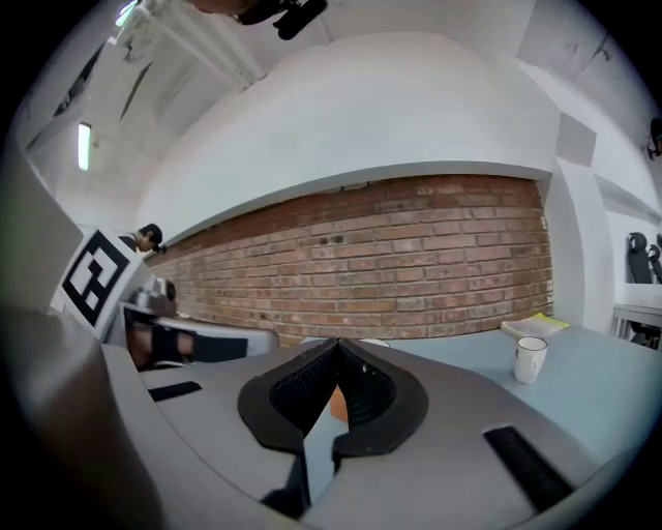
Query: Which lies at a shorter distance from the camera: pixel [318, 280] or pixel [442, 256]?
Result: pixel [442, 256]
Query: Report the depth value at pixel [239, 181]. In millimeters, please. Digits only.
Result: 685
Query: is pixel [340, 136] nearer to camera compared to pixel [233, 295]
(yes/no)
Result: Yes.
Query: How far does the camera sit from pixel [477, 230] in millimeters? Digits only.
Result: 508
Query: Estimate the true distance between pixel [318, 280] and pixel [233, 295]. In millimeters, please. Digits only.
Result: 586
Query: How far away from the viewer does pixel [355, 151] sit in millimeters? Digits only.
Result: 520
